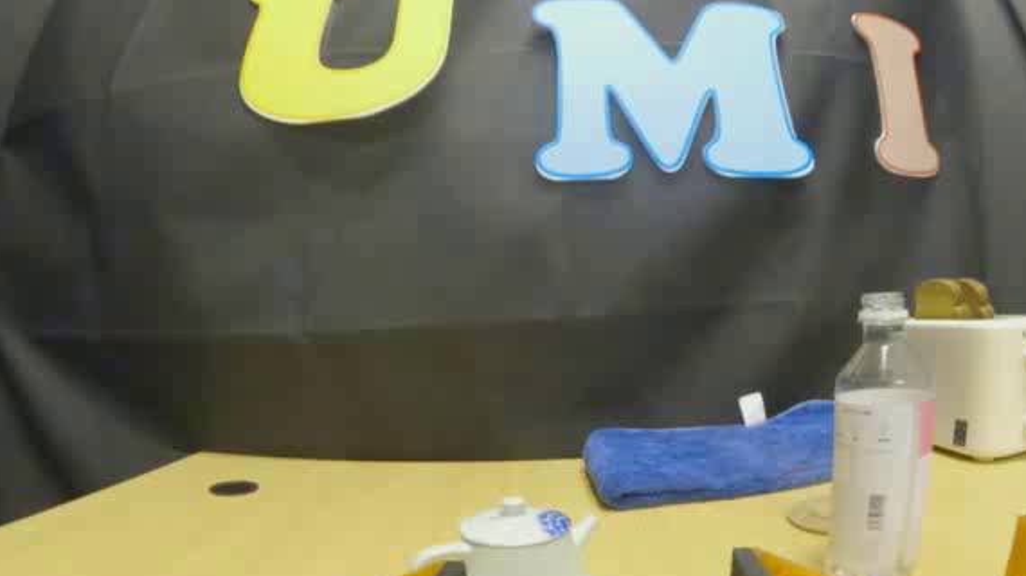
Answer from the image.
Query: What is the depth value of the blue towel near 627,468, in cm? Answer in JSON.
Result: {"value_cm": 52.4}
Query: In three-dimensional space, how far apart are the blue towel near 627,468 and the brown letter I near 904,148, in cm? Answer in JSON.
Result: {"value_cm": 66.4}
